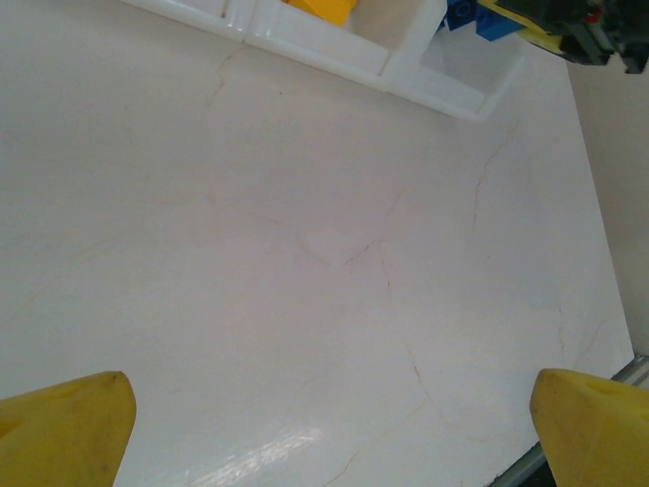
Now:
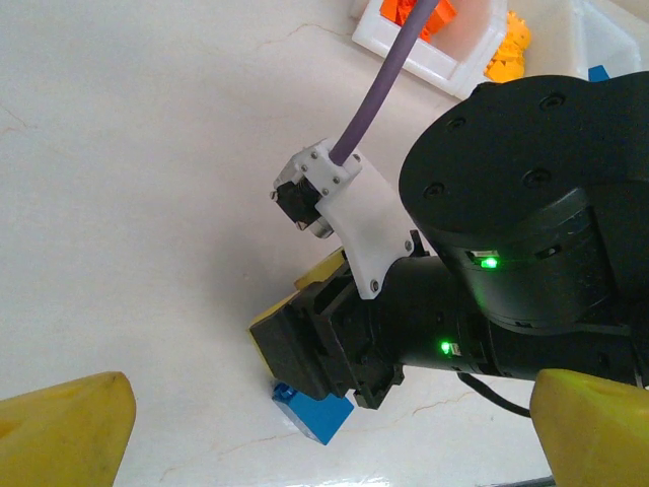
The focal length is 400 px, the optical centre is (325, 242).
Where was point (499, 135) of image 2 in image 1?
moved
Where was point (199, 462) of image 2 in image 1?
out of view
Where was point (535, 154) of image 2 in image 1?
moved
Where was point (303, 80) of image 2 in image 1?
out of view
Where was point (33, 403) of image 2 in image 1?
on the gripper
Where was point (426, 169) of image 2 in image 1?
moved
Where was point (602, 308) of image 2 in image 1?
moved
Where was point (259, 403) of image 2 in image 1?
out of view
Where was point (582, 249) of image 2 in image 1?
moved
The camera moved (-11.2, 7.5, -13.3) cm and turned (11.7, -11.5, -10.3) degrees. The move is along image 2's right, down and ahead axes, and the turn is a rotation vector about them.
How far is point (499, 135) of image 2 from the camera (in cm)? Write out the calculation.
In image 1: it moved, so can't triangulate
Estimated depth ≈ 11.1 cm
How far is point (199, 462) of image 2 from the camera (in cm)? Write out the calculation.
In image 1: out of view, so can't triangulate
Estimated depth ≈ 24.9 cm
